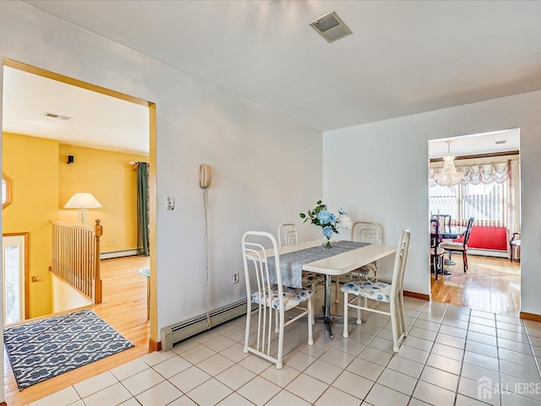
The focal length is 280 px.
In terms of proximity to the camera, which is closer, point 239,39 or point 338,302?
point 239,39

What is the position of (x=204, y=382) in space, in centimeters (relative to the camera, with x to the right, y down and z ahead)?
(-46, 126, 194)

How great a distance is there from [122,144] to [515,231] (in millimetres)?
8506

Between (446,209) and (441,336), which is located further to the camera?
(446,209)

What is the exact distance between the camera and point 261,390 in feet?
6.07

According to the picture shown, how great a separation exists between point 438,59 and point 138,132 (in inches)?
170

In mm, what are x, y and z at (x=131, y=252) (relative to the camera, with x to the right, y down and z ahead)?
(-3300, 1176, 6620)

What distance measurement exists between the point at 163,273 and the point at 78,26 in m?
1.93

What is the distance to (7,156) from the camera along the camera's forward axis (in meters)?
4.53

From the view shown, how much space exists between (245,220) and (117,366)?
175cm

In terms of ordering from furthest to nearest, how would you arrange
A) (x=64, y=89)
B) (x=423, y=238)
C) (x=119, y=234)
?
(x=119, y=234) > (x=423, y=238) > (x=64, y=89)

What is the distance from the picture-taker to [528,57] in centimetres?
227

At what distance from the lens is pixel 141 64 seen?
2.29 metres

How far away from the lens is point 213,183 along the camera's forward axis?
2867 mm

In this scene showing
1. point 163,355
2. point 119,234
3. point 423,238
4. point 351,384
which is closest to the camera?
point 351,384

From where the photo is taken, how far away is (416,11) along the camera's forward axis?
1.75 metres

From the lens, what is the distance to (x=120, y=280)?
180 inches

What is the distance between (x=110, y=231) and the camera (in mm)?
6232

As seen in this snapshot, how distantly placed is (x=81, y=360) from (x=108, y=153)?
510cm

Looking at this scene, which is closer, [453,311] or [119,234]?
[453,311]

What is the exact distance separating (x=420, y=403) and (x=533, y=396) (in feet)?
2.55

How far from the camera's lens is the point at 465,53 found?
7.32 feet

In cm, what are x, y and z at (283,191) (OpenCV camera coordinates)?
(19, -16, 382)
